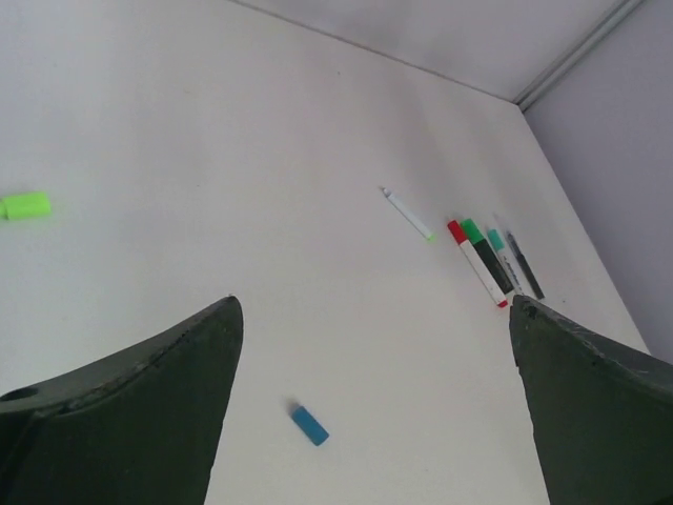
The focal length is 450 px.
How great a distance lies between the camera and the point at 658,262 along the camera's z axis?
2.277 ft

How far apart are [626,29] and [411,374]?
0.745 metres

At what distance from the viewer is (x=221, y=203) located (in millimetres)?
408

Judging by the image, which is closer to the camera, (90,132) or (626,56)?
(90,132)

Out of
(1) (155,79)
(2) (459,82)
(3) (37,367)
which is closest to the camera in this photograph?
(3) (37,367)

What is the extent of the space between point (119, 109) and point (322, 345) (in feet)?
0.876

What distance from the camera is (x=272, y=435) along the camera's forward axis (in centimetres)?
33.0

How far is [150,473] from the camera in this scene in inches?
3.68

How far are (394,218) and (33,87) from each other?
34.5 centimetres

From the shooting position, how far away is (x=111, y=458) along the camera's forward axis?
0.266 ft

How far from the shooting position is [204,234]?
0.385 meters

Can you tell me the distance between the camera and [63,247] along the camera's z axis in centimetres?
32.8

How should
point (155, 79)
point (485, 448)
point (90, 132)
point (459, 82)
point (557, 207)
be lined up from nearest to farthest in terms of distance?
1. point (90, 132)
2. point (485, 448)
3. point (155, 79)
4. point (557, 207)
5. point (459, 82)

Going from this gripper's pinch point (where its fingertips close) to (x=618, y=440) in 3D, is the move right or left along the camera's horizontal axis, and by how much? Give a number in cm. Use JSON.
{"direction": "right", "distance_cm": 3.8}

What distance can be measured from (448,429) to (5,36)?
0.498 meters

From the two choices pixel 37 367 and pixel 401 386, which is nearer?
pixel 37 367

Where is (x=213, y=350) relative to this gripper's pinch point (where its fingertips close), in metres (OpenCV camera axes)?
(-0.047, 0.009, -0.021)

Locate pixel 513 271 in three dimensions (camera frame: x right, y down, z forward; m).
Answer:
(0.230, 0.025, 0.565)

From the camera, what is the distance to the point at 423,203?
21.75 inches

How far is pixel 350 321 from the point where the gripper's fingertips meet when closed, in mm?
267

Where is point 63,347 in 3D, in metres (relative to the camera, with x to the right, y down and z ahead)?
(-0.169, 0.060, 0.298)

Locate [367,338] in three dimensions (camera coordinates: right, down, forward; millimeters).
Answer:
(29, 78, 411)

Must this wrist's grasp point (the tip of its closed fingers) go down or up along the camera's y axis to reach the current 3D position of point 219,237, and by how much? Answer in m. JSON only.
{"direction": "up", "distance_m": 0.031}

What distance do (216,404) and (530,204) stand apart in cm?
66.9

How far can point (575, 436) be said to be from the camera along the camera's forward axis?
3.75 inches

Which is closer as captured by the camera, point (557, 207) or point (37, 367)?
point (37, 367)
